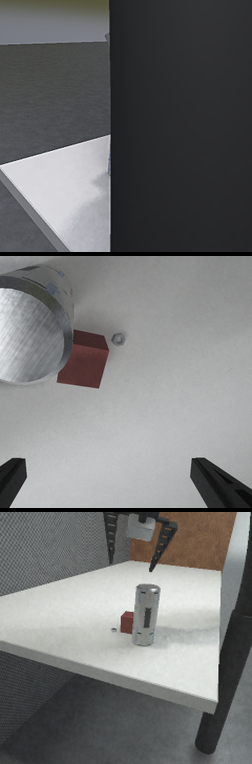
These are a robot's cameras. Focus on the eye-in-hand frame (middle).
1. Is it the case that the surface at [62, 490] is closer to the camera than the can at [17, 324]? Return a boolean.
False
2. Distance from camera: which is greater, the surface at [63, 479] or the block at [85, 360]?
The surface at [63, 479]
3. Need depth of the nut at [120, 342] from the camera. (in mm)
245 mm
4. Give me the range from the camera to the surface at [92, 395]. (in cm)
28.0 cm
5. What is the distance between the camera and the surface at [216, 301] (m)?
0.248 m
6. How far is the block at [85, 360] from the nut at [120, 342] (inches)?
2.3 in
